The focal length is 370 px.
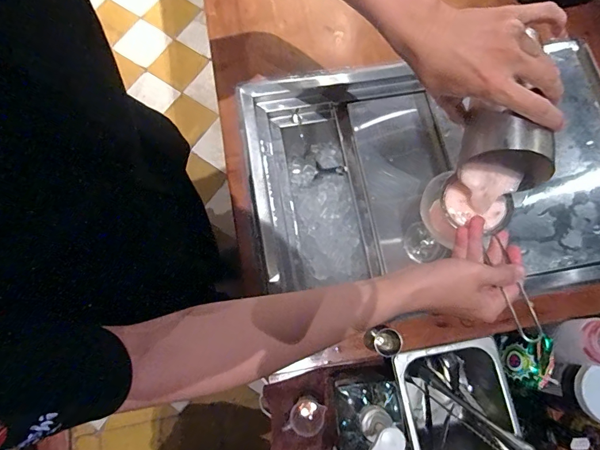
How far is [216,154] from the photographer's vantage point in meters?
1.497

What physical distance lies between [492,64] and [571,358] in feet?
1.491

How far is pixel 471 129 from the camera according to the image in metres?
0.408

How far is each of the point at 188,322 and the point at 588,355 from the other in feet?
1.712

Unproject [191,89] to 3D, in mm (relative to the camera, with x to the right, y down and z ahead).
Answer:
(-452, -564, 1610)

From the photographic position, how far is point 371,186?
0.642 meters

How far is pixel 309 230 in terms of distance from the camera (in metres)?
0.757

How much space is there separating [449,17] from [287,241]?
1.250 feet

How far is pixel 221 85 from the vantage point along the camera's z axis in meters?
0.669

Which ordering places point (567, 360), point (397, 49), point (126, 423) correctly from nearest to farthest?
point (397, 49) < point (567, 360) < point (126, 423)

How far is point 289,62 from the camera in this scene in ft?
2.239

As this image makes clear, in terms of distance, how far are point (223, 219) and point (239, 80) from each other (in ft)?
2.660

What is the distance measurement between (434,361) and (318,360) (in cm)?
22.5

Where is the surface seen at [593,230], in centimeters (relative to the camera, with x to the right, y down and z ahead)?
(45.6, 0.9, 56.9)

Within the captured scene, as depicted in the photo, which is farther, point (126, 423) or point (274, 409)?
point (126, 423)

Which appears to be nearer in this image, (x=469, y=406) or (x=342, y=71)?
(x=469, y=406)

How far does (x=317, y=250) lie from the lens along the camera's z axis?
77.3 centimetres

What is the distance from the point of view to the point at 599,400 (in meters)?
0.517

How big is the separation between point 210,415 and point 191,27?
1.558 metres

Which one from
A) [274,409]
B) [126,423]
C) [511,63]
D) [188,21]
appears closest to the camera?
[511,63]

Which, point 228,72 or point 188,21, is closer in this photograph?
point 228,72

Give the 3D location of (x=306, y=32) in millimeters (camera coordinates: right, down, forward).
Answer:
(14, -353, 704)

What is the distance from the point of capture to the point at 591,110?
2.058 ft
